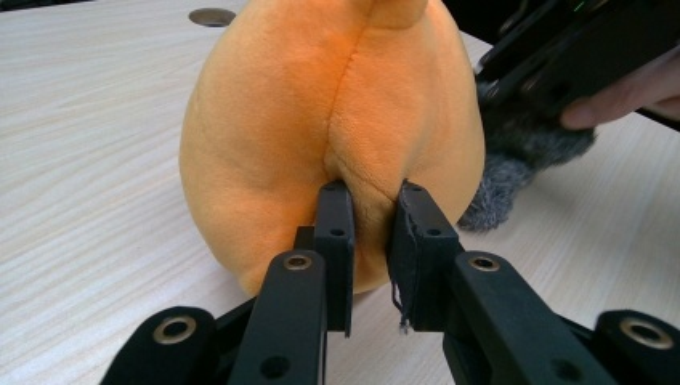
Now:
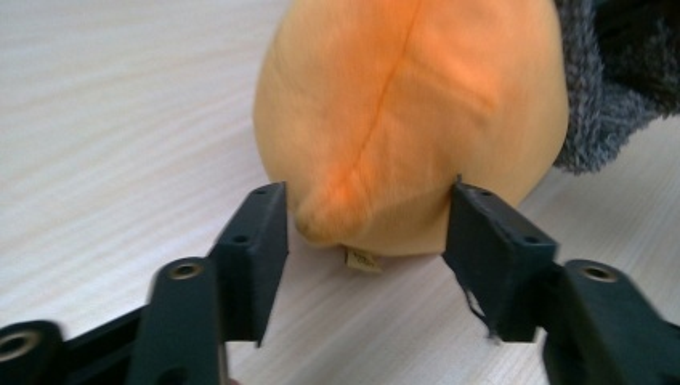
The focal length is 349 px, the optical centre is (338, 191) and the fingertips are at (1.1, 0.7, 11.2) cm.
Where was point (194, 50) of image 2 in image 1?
[131, 87]
